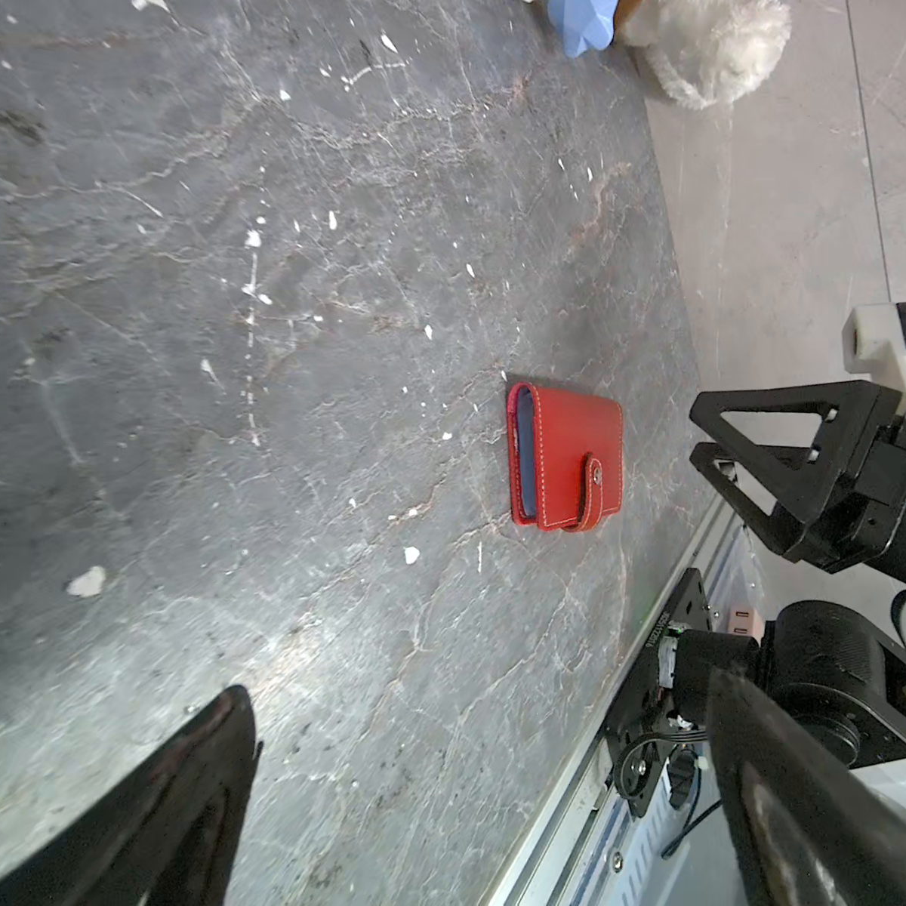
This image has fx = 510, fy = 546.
fingertips to the red cover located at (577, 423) along approach axis (centimetres): 21.1
the red cover left or right of hand: right
